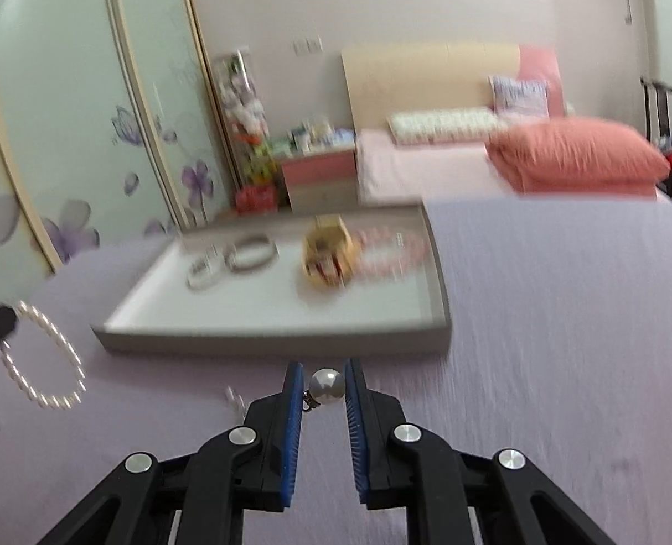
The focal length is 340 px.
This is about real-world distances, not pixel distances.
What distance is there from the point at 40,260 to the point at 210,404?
3.090 ft

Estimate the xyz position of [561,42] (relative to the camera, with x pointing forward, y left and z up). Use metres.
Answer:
(1.607, -1.610, 1.650)

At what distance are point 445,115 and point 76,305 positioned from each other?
2.040m

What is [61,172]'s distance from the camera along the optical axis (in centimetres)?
85.3

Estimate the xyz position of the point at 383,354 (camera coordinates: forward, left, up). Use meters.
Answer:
(0.237, -0.034, -0.058)

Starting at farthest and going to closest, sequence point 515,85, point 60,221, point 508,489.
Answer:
point 515,85, point 60,221, point 508,489

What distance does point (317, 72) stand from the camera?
194.8 centimetres

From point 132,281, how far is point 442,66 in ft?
7.052

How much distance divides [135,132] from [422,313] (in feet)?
5.117

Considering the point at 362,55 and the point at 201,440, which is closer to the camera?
the point at 201,440

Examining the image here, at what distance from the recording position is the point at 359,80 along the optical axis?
1.908 meters

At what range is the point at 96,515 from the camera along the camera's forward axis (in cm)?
4.3

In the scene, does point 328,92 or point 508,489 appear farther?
point 328,92

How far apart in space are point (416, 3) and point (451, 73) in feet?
1.742

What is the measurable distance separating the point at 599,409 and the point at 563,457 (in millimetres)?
47

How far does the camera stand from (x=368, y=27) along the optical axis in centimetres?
176.0

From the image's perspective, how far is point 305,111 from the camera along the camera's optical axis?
210.2cm

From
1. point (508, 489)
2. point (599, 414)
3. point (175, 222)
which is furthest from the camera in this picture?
point (175, 222)

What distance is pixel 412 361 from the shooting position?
238 millimetres

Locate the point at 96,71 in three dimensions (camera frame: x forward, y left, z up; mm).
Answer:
(965, 976, 847)

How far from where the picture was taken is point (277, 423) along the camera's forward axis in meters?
0.082

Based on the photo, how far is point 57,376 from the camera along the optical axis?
27.3cm

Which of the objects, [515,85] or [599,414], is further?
[515,85]
